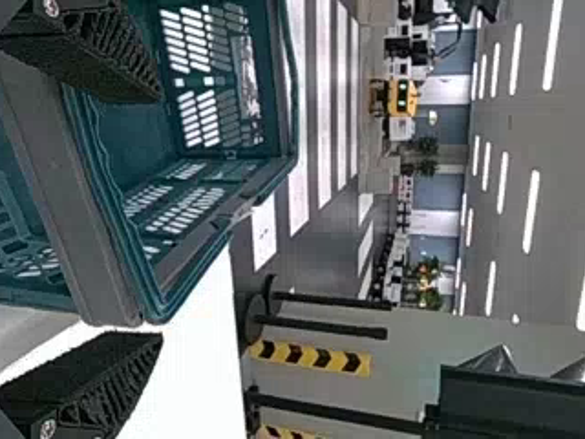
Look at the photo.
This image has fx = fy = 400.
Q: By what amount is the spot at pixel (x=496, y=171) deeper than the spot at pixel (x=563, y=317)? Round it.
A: 4.2m.
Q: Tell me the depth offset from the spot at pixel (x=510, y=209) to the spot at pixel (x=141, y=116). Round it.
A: -6.5m.
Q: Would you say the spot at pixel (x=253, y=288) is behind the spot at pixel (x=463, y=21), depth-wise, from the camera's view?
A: No.
